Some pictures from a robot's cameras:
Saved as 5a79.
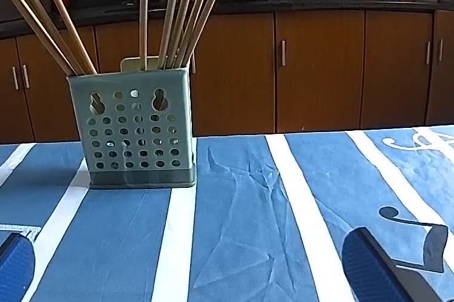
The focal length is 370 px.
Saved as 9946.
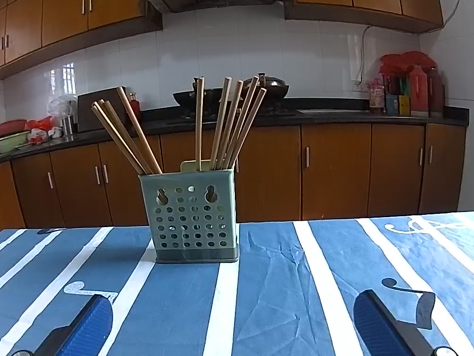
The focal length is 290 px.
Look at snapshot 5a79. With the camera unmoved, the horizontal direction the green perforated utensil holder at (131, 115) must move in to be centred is right.
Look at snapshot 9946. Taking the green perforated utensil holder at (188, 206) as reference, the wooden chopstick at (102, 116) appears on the left side in the photo.
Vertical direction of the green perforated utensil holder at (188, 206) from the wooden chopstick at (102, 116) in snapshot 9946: down
